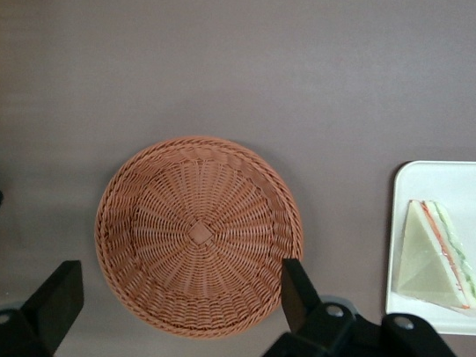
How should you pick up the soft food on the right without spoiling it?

Grip it gently, without squeezing.

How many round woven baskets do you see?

Just one.

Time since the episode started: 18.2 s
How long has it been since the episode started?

18.2 s

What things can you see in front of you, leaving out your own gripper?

A round woven basket and a sandwich on a white tray, on a grey surface.

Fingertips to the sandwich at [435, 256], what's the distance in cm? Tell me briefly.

My estimate: 41.8cm.

